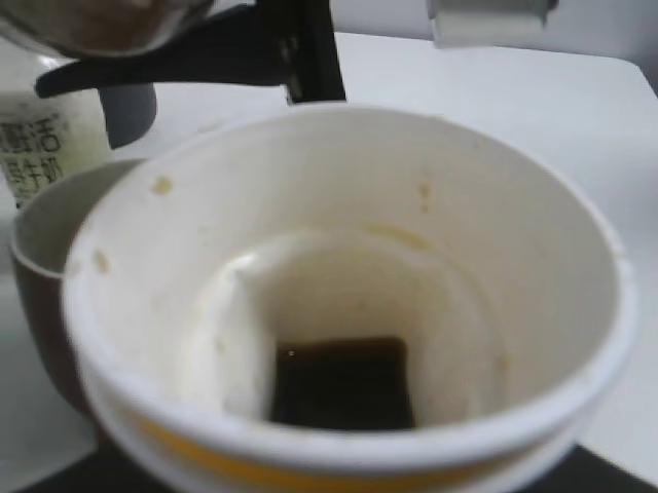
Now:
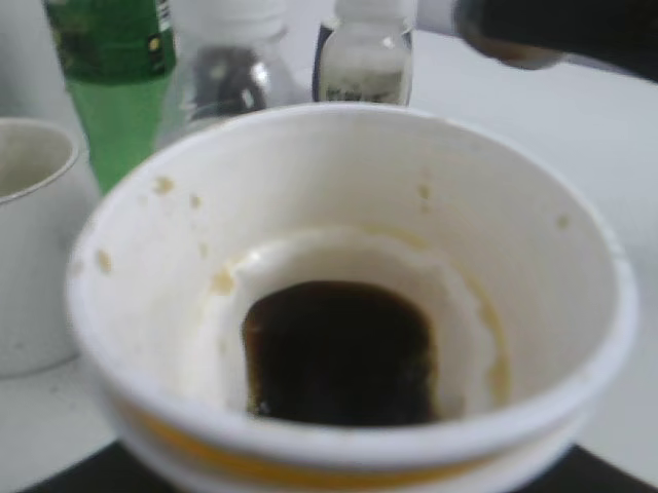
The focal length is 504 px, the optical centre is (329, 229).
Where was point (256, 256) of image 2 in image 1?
moved
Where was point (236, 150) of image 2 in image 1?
moved
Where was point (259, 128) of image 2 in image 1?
moved
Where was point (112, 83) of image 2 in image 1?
out of view
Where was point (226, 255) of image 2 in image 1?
moved
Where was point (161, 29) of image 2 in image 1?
out of view
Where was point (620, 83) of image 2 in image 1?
[374, 49]
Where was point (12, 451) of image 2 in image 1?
out of view
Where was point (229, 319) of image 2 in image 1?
moved
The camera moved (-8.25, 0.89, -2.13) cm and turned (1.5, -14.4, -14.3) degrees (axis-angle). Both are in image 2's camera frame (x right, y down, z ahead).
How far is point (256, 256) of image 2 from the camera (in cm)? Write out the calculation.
In image 1: it moved, so can't triangulate
Depth ~ 9.6 cm
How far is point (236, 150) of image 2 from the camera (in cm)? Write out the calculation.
In image 1: it moved, so can't triangulate
Depth ~ 8.5 cm
